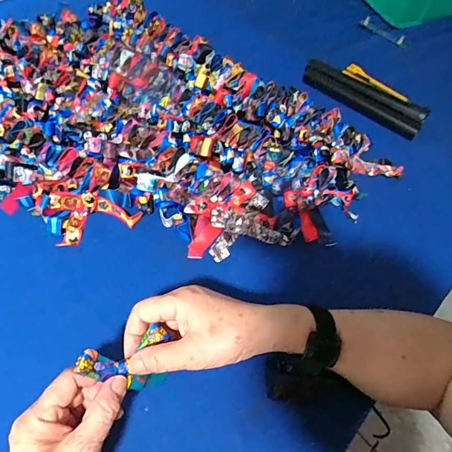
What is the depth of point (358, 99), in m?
0.59
